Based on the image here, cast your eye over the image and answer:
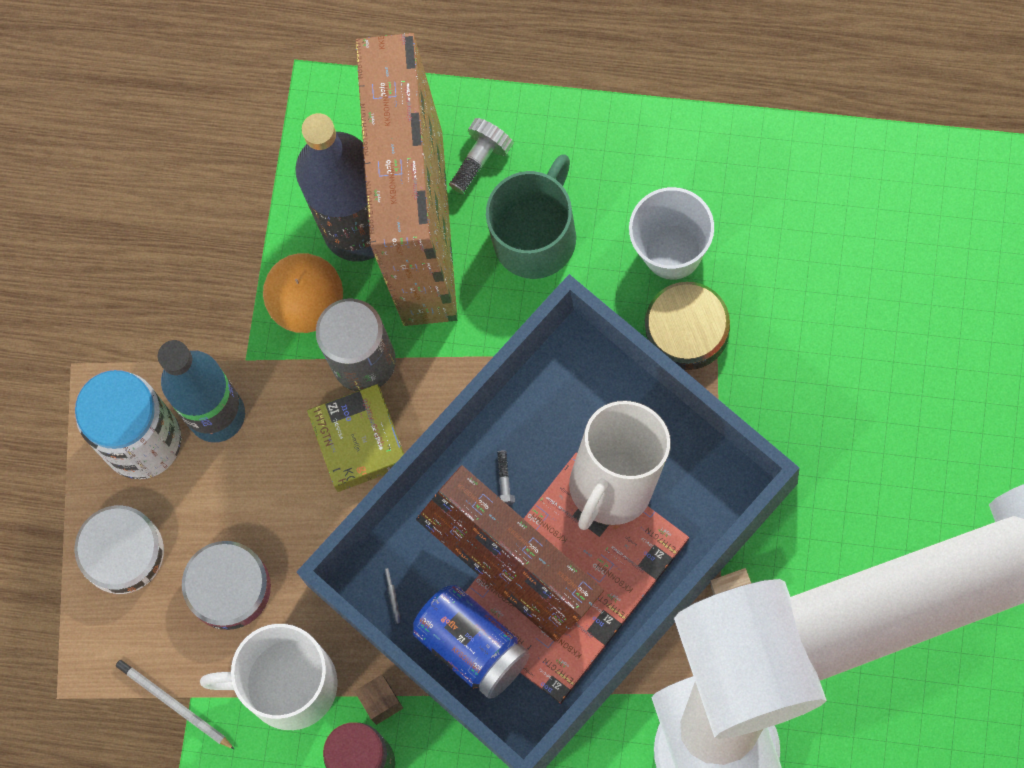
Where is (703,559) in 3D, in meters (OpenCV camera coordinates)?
(0.185, 0.169, 2.738)

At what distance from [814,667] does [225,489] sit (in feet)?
2.73

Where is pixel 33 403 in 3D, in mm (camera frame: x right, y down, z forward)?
(-642, 26, 3805)

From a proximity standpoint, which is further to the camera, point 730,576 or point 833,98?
point 833,98

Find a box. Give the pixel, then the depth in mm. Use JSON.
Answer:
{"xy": [356, 437], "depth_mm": 2841}

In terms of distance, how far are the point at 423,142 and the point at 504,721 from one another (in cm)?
57.6

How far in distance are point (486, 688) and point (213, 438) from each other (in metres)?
0.39

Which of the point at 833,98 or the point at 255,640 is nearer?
the point at 255,640

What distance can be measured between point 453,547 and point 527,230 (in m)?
0.35

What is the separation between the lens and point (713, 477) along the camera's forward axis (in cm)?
283.0

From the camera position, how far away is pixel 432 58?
388.6 centimetres

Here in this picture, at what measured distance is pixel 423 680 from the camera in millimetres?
2728

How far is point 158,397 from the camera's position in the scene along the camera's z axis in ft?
9.14

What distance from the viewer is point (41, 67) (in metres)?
3.92

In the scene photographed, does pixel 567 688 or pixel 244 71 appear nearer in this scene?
pixel 567 688

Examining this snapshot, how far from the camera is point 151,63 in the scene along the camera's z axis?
391.5 cm

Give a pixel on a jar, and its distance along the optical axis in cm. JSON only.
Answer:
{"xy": [470, 641], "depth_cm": 272.6}

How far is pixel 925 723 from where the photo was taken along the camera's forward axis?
275.8 cm

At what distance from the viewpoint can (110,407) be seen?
9.024ft
